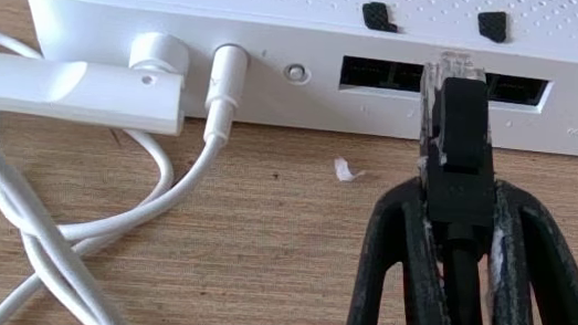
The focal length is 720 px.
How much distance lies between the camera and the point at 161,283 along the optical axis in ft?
0.540

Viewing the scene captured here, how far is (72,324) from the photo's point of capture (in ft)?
0.513

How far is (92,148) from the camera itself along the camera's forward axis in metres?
0.193

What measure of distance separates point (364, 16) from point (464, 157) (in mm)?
77

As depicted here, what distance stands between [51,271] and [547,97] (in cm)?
12.9

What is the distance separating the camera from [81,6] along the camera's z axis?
0.594 feet

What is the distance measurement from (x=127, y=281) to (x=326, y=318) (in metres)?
0.045

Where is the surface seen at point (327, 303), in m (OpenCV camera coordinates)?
(0.009, 0.033, 0.165)

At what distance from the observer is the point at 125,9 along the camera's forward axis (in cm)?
17.9

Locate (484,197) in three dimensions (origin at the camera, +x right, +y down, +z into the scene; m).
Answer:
(0.031, 0.005, 0.109)

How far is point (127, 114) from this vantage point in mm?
169

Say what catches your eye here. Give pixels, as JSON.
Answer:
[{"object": "ethernet cable", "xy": [458, 148]}]

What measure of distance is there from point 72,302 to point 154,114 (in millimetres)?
45

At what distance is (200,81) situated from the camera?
0.192 meters

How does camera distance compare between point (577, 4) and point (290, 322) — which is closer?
point (290, 322)

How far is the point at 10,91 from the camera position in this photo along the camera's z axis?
0.553ft
